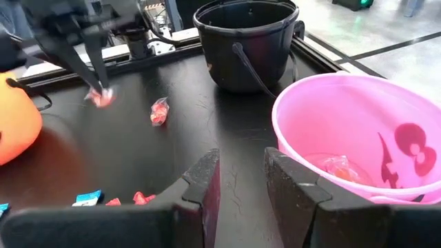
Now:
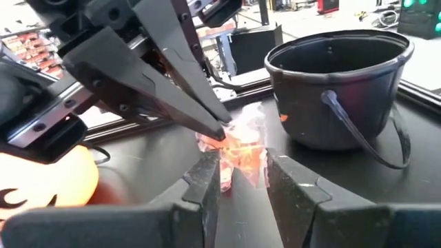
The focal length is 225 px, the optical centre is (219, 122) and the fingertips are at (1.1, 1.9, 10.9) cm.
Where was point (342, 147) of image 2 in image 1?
[250, 90]
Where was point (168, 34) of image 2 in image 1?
out of view
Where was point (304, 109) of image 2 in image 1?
[222, 58]
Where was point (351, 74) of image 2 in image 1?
[253, 30]
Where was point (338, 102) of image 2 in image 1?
[244, 53]
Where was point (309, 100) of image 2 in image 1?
[225, 51]
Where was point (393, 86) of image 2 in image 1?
[283, 41]
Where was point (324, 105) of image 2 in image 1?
[235, 55]
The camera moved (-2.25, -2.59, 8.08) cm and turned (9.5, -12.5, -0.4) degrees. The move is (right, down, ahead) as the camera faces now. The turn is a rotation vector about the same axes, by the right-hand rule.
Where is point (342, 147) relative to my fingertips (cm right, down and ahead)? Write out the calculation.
Match in image 1: (250, 90)
Lens distortion: small
Corrected for the turn = (250, 90) rotated by (-9.5, 12.5, 0.4) degrees = (302, 127)
Shift in x = 302 - 342 = -40 px
Pixels from centre = 302 - 219 = 83 px
Depth = (focal length * move right - pixels from centre * move ahead) / shift = (225 * (-2.25) - 83 * 8.08) / (-40) = (-506.25 - 670.64) / (-40) = -1176.89 / (-40) = 29.4 cm
Right of the camera ~ 16.2 cm
Down from the camera ~ 3.3 cm
From the fingertips = (right, down, depth) - fingertips = (16.2, 3.3, 29.4) - (1.1, 1.9, 10.9) = (15.1, 1.4, 18.5) cm
If I closed now, would that point be between the fingertips? no
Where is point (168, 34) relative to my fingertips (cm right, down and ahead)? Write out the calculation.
Match in image 1: out of view, so can't triangulate
Estimated depth ~ 11.7 cm
Right of the camera = (x - centre x) * depth / focal length = (168 - 219) * 11.7 / 225 = -2.7 cm
Down from the camera = (y - centre y) * depth / focal length = (34 - 122) * 11.7 / 225 = -4.6 cm
From the fingertips = (right, down, depth) - fingertips = (-2.7, -4.6, 11.7) - (1.1, 1.9, 10.9) = (-3.8, -6.5, 0.8) cm
If I closed now, would that point be between the fingertips? no
